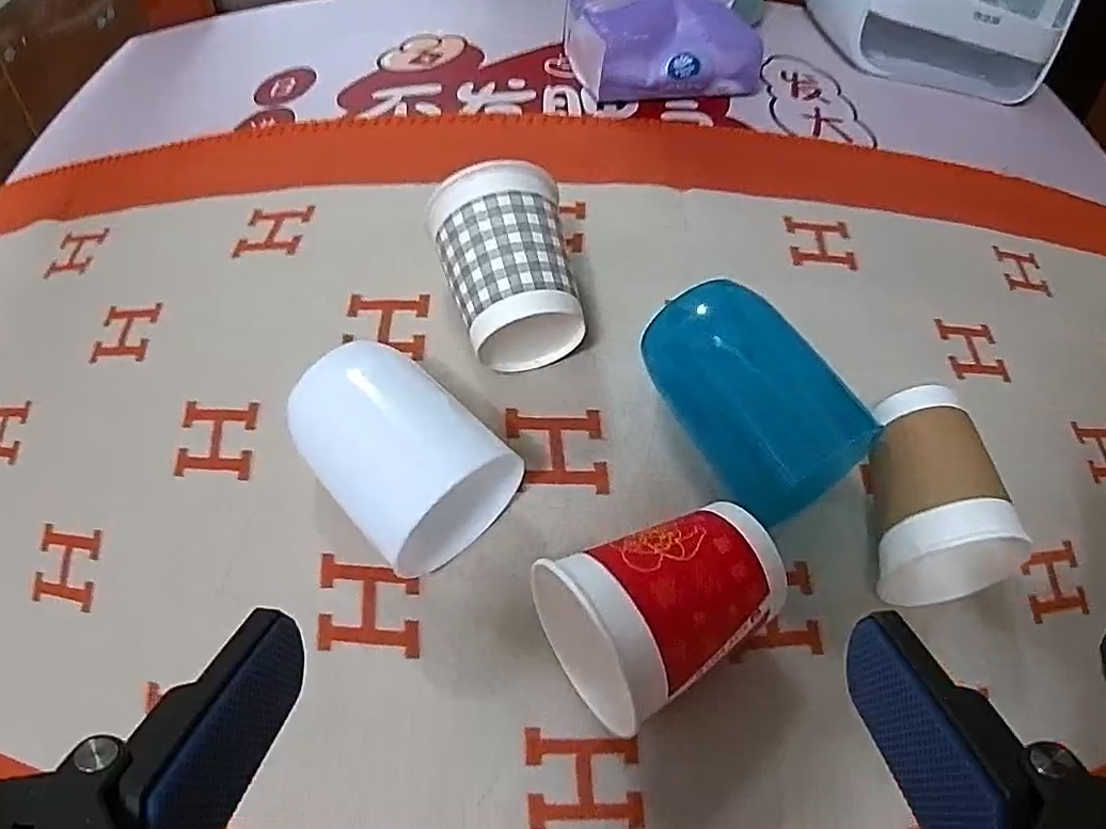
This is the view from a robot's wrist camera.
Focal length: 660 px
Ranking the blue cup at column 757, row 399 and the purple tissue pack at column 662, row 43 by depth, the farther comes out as the purple tissue pack.
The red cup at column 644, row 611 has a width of 6 centimeters.
